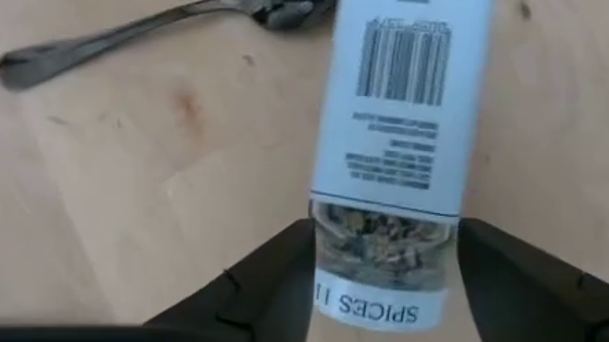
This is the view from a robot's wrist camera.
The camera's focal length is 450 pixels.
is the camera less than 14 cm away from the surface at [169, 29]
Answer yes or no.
No.
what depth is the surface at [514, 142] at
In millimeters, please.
Approximately 144 mm.
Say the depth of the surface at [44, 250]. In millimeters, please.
Approximately 204 mm.
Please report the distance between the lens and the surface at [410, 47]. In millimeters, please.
Approximately 113 mm.
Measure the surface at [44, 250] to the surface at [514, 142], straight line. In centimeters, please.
Approximately 19.9 cm.
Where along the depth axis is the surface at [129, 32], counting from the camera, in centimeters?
Approximately 18.7 cm.
